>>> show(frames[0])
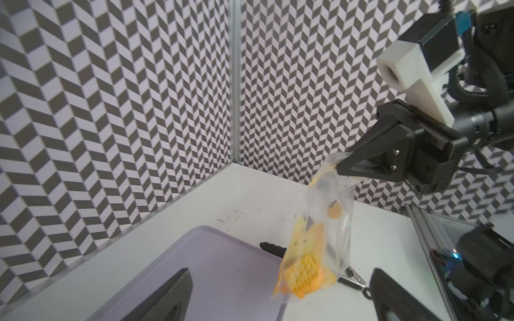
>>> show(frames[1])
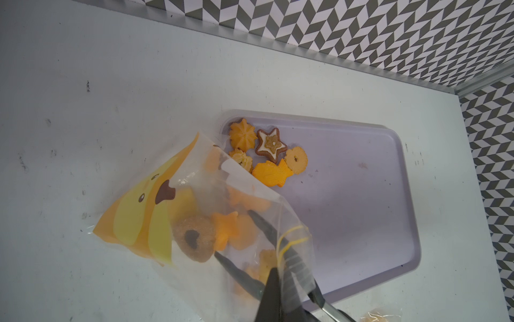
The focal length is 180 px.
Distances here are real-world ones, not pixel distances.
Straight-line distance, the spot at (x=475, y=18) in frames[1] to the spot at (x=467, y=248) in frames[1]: 49.9 centimetres.
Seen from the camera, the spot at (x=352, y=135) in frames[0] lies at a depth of 63.4 centimetres.
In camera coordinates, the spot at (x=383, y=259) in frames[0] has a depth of 44.0 centimetres.
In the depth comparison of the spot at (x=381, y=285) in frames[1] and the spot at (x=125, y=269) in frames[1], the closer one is the spot at (x=125, y=269) in frames[1].
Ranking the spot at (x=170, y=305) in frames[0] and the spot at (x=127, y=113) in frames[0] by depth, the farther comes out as the spot at (x=127, y=113) in frames[0].
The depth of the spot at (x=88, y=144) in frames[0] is 35.0 centimetres.
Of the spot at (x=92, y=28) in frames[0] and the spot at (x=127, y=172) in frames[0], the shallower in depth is the spot at (x=92, y=28) in frames[0].
